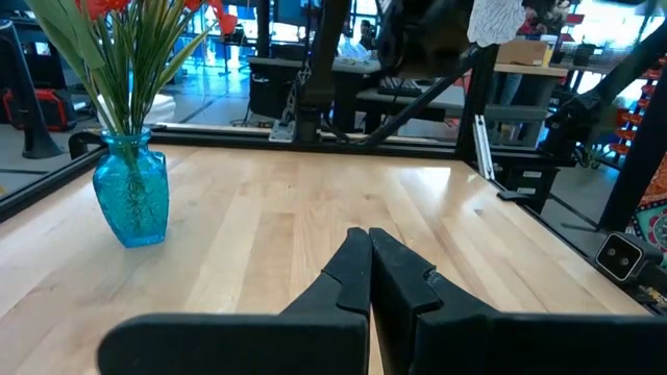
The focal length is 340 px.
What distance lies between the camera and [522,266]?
409 mm

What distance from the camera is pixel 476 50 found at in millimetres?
705

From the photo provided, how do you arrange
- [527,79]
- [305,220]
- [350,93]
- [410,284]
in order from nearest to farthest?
[410,284] → [305,220] → [350,93] → [527,79]

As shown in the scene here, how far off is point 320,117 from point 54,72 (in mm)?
4056

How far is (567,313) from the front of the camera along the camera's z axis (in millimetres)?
340

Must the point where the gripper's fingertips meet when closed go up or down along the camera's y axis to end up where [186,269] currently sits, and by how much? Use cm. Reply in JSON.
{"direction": "down", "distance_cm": 6.3}

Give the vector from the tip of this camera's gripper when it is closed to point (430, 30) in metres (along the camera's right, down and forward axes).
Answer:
(0.079, -0.170, 0.206)

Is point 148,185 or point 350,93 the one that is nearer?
point 148,185

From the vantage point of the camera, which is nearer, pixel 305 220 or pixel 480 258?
pixel 480 258

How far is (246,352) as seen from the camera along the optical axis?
3.6 cm

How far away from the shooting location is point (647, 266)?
0.358m

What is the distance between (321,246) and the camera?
412 mm

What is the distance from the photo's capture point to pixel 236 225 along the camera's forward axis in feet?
1.436

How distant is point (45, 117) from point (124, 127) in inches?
161.25

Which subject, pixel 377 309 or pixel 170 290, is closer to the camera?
pixel 377 309

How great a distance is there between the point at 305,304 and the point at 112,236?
41.9 centimetres

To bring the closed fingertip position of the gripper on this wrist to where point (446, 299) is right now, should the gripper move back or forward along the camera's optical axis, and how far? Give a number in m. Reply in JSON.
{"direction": "back", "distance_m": 0.047}

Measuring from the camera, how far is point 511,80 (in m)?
2.714

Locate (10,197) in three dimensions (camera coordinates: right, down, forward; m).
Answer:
(-0.415, 0.008, 0.426)

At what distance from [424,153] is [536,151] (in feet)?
0.997

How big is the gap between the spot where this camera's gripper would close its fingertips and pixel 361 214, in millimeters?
390

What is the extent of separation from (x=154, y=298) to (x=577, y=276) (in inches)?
18.27

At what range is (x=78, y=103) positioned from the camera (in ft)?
11.809

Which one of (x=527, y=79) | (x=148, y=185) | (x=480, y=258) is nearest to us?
(x=148, y=185)

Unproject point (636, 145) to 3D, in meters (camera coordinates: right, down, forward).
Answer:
(1.811, -0.278, 2.016)

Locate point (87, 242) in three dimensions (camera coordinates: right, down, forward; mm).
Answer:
(-283, 58, 379)

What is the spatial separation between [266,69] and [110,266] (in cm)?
96.0
